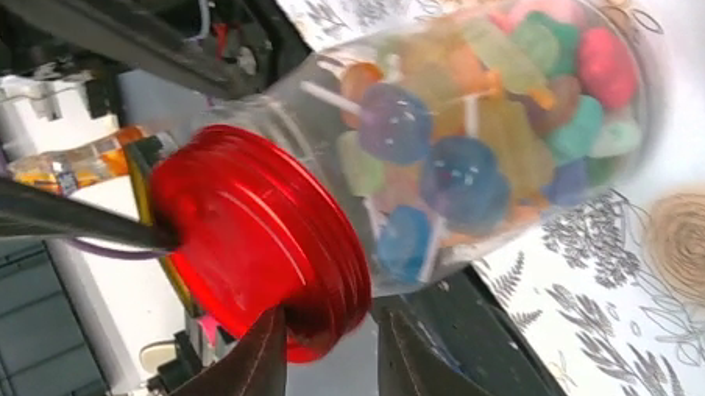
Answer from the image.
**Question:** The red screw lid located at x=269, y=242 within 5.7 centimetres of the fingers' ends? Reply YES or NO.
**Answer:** YES.

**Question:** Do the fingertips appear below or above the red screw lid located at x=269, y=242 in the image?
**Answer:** Below.

